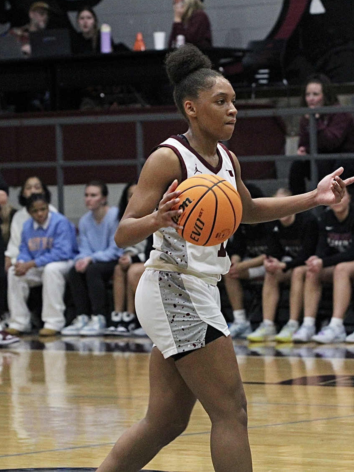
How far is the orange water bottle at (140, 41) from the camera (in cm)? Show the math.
Endpoints: (139, 31), (139, 51)
Actual size ≈ 22.9 cm
Apparent size = 51 - 31 = 20 px
Focal length ≈ 1770 px
Distance = focal length * actual size / apparent size = 1770 * 22.9 / 20 = 2026.7 cm
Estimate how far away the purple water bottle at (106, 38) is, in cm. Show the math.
Endpoints: (106, 23), (106, 53)
Actual size ≈ 35.1 cm
Apparent size = 53 - 23 = 30 px
Distance = focal length * actual size / apparent size = 1770 * 35.1 / 30 = 2070.9 cm
